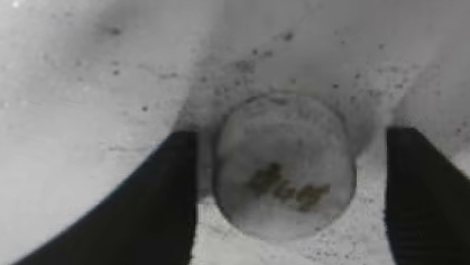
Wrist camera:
Query: The cap near (283, 166): how wide? [mm]
Result: I'd say 28 millimetres.
